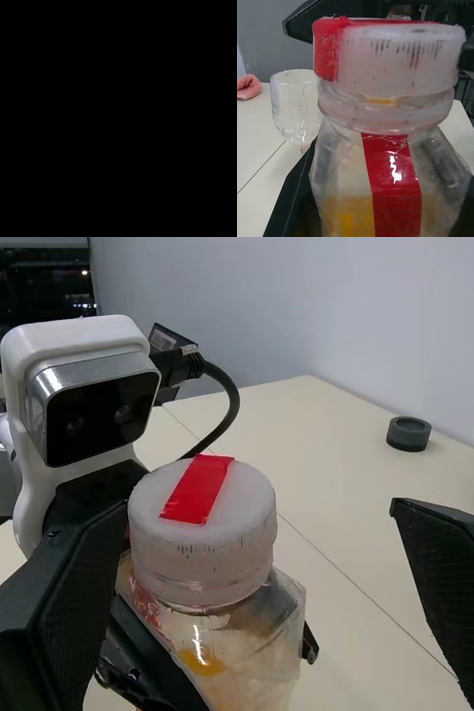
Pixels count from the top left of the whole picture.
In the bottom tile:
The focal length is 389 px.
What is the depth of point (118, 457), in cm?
17.1
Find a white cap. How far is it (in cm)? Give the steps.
Location: (201, 523)
Edge pixels: (131, 532), (276, 532)
Size in the image = 276 - 131 = 145 px
Actual size ≈ 3.8 cm
Distance from the camera = focal length * actual size / size in the image = 389 * 3.8 / 145 = 10.2 cm
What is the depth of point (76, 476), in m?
0.16
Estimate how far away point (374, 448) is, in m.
0.65
